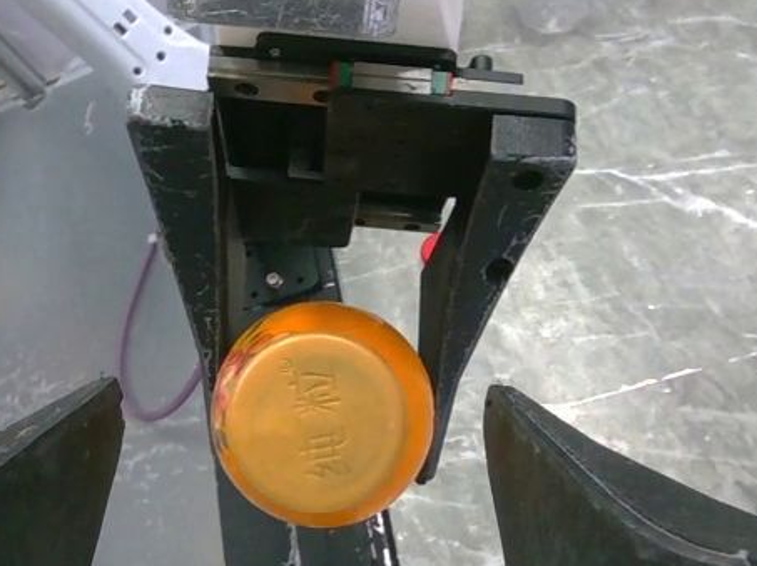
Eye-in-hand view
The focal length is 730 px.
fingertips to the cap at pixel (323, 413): 0.7 cm
